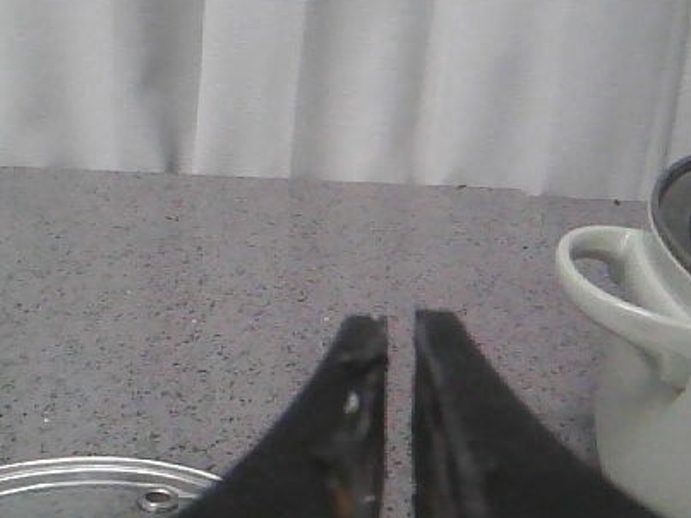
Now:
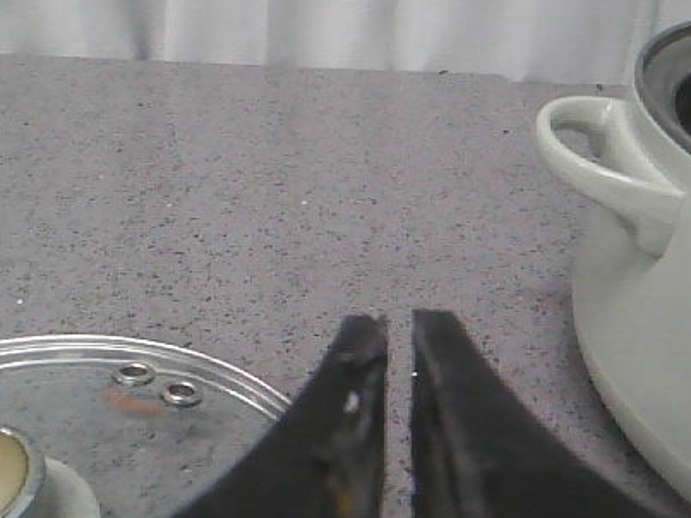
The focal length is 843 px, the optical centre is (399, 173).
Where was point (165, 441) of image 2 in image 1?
out of view
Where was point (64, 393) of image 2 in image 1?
out of view
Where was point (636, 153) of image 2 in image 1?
[655, 285]
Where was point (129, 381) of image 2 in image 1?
[153, 508]
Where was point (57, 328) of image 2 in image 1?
[82, 449]
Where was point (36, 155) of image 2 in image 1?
[67, 269]
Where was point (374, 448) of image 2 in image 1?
on the gripper
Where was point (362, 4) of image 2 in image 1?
[384, 120]
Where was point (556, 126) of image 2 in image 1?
[576, 255]
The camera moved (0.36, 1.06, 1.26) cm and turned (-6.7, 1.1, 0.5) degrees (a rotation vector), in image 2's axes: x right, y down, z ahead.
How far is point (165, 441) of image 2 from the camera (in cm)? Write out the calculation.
Match in image 1: out of view, so can't triangulate
Depth by eye ≈ 32.4 cm
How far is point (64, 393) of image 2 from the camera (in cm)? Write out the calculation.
Match in image 1: out of view, so can't triangulate
Depth by eye ≈ 34.2 cm
